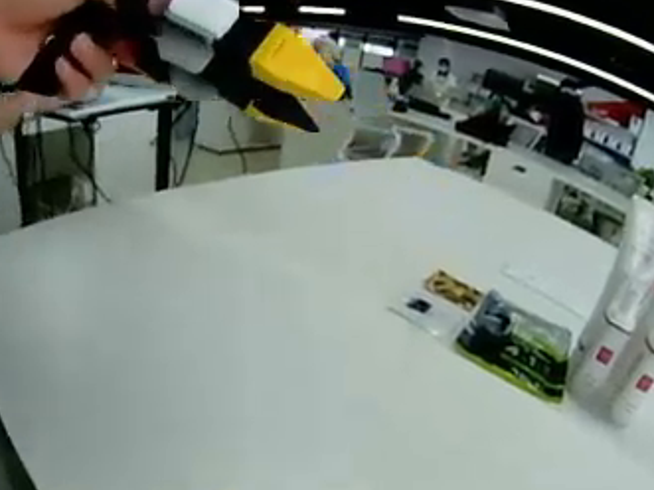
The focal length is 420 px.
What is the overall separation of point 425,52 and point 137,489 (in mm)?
6182

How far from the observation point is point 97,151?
171.1 centimetres

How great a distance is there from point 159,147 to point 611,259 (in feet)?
3.434

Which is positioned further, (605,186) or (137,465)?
(605,186)

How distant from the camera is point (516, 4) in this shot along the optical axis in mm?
4193

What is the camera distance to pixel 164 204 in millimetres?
536

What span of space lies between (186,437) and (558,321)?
1.420 ft

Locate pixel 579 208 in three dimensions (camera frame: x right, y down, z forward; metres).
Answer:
(2.576, -0.464, 3.702)

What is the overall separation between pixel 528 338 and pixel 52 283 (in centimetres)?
47.0

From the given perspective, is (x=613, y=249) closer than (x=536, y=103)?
Yes

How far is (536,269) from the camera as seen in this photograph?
0.583m

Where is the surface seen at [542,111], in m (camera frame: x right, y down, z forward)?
(2.471, -1.600, 4.184)

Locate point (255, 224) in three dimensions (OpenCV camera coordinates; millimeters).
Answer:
(-88, -27, 519)

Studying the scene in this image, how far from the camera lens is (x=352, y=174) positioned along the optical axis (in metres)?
0.848

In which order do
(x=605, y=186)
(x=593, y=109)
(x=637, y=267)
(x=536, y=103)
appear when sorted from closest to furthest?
(x=637, y=267), (x=605, y=186), (x=536, y=103), (x=593, y=109)

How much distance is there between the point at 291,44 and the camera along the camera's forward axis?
0.187m

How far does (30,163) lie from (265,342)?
59.35 inches

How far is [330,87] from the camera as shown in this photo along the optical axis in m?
0.198

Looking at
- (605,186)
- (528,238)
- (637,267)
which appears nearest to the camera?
(637,267)

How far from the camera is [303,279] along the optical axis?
1.354 feet

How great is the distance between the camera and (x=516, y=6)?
4362 mm

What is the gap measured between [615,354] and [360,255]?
0.987 ft

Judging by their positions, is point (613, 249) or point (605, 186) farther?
point (605, 186)
